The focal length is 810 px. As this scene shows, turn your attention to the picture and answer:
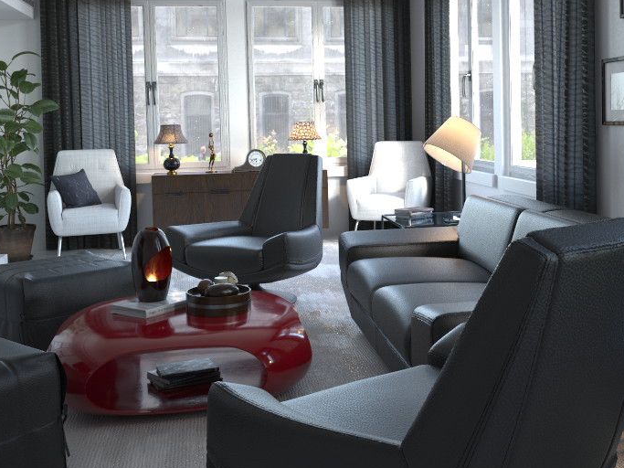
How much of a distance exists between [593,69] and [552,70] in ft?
1.25

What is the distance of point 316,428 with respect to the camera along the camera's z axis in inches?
62.6

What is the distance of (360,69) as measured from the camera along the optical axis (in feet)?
22.6

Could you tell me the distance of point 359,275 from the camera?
3602 millimetres

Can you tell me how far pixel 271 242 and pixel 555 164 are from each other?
1.60m

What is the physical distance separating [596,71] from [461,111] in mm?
2497

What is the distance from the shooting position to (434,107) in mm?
6691

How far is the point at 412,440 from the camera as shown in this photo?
147cm

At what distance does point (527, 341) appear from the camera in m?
1.33

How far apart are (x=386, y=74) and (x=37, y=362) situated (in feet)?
16.6

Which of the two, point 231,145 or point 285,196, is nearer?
point 285,196

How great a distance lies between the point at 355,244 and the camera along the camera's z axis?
3986 mm

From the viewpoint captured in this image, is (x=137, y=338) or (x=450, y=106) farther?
(x=450, y=106)

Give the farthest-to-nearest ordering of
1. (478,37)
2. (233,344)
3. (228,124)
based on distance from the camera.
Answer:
1. (228,124)
2. (478,37)
3. (233,344)

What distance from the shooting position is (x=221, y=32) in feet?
22.4

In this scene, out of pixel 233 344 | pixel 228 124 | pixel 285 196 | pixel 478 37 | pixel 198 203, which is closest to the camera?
pixel 233 344

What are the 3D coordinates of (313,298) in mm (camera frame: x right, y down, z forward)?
(13, 363, 4670)

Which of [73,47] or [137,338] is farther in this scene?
[73,47]

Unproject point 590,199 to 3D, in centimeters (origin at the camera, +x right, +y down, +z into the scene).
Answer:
(141, -17, 401)

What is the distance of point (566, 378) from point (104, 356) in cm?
178

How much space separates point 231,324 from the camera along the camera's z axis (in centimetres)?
296

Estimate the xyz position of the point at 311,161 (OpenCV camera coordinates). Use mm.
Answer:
(-5, -430, 4786)

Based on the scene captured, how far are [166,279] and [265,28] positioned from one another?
420cm
